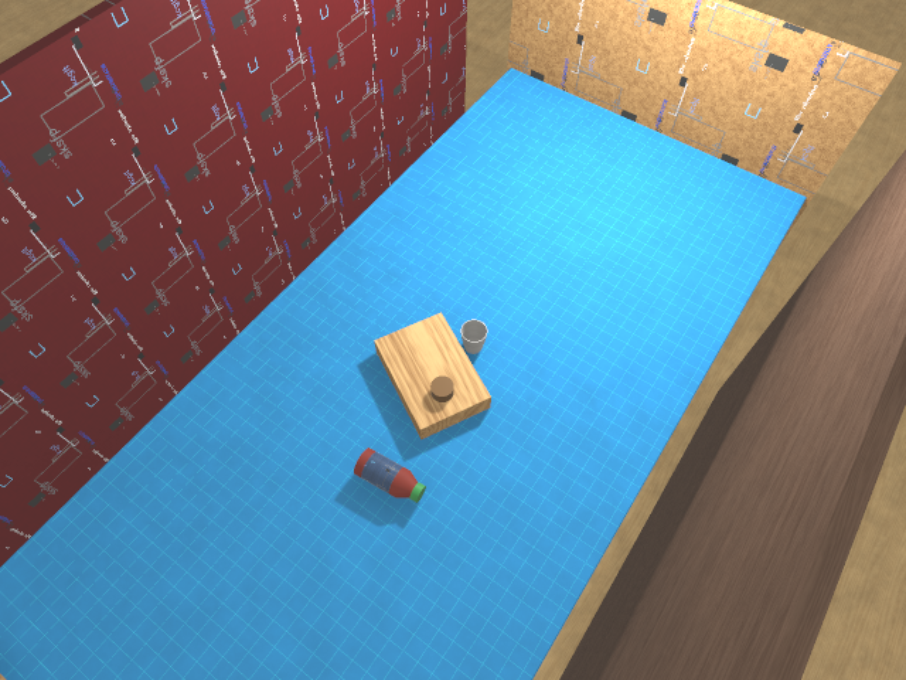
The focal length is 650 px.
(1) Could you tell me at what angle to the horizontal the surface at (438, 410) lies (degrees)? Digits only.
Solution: 1
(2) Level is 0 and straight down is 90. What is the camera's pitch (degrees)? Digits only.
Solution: 59
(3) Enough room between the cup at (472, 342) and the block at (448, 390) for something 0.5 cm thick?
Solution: yes
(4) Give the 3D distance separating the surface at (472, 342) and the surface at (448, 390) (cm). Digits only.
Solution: 11.1
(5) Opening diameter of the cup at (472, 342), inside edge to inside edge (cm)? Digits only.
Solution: 4.6
